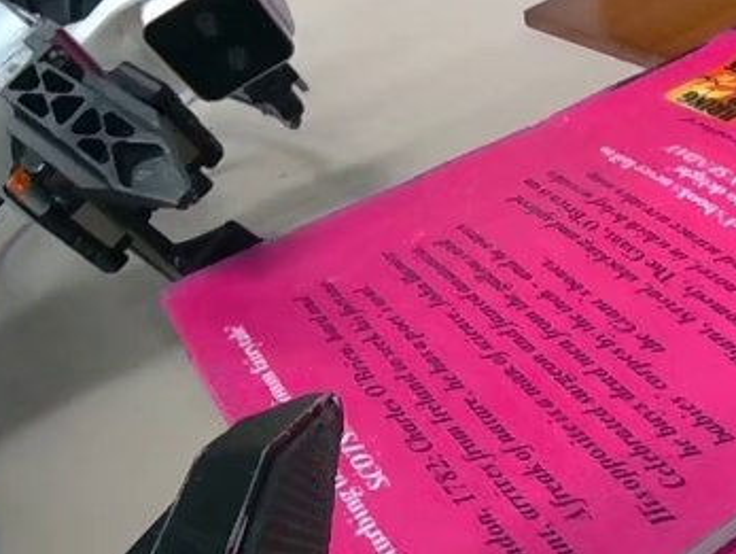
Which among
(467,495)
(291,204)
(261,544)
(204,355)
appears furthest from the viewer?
(291,204)

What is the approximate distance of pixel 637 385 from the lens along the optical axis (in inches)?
7.81

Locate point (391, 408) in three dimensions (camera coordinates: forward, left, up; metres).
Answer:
(0.211, -0.006, -0.034)

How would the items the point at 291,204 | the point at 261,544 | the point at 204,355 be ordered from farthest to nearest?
the point at 291,204, the point at 204,355, the point at 261,544

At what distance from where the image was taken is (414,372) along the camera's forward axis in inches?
8.68

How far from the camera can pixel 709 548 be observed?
16.3 centimetres

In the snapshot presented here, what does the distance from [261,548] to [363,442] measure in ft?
0.442

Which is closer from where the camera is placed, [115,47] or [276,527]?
[276,527]

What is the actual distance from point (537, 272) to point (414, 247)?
0.043 m

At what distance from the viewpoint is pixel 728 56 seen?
0.318 m

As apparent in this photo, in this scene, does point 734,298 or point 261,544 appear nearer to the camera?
point 261,544

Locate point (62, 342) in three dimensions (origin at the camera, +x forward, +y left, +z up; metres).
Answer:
(0.356, 0.123, -0.028)

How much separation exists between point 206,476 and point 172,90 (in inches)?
9.99

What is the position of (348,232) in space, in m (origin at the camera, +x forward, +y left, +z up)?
(0.281, 0.006, 0.014)

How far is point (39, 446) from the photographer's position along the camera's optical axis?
0.309m

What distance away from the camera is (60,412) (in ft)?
1.056

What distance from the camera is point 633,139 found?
0.947ft

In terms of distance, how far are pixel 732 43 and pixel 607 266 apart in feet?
0.477

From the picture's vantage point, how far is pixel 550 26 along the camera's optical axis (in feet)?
1.569

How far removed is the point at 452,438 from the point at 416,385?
0.022 m

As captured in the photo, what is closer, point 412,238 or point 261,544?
point 261,544

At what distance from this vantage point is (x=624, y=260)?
23.8 cm

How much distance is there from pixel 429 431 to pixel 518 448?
23 millimetres
